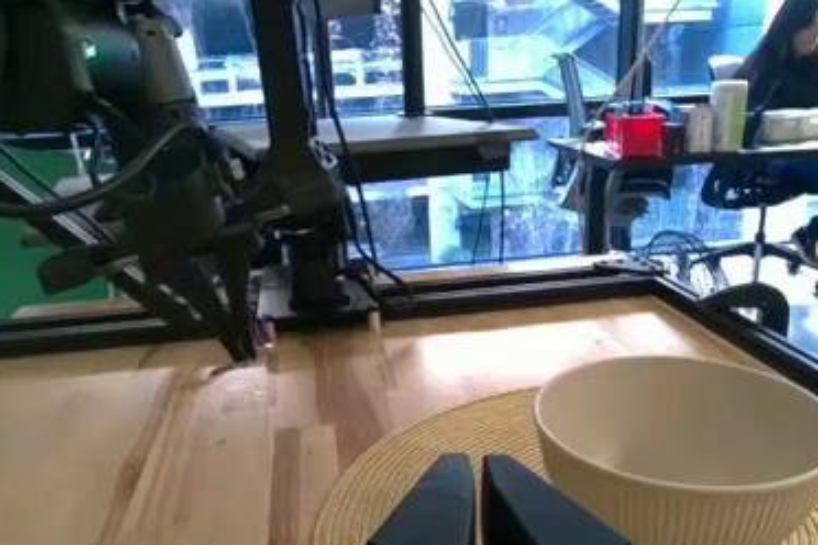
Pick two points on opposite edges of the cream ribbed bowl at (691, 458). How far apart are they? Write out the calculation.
Real size ≈ 14.5 cm
Edges: (555, 377), (808, 515)
Apparent size = √((808 − 555)² + (515 − 377)²) = 288 px
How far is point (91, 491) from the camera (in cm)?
46.0
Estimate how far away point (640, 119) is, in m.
2.252
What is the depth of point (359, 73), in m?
2.702
